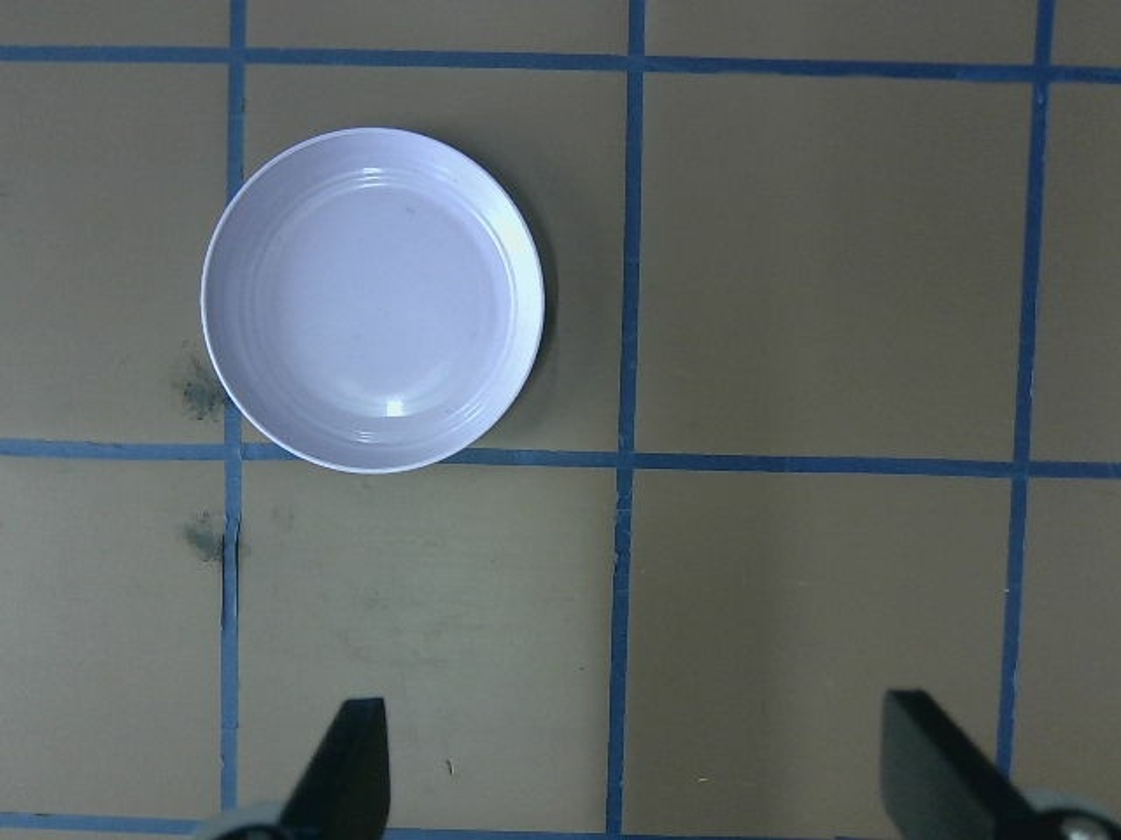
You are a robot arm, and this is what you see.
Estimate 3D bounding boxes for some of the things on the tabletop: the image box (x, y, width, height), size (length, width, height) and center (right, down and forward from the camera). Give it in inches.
white plate: [201, 128, 342, 344], [7.6, 7.6, 0.9], [-4.3, -2.7, 18.9] in

